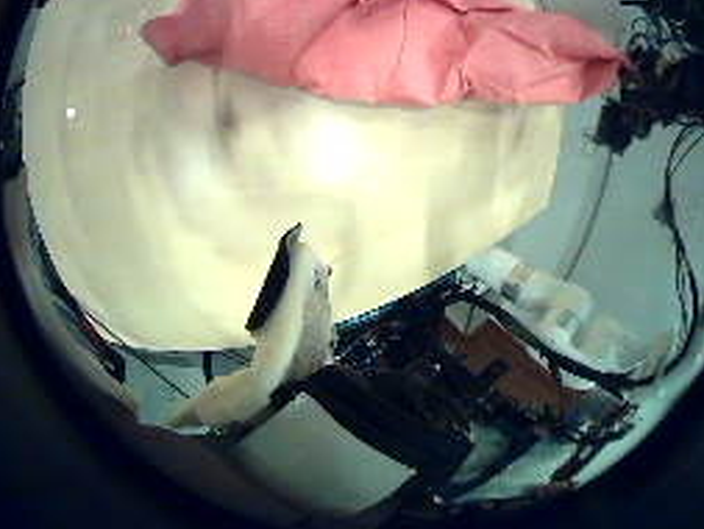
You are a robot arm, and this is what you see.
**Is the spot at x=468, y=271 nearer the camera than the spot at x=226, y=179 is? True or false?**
False

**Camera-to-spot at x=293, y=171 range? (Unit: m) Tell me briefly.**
I'd estimate 0.192 metres.

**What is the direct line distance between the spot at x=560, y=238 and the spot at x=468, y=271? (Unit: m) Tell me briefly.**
About 0.909 metres, straight-line.

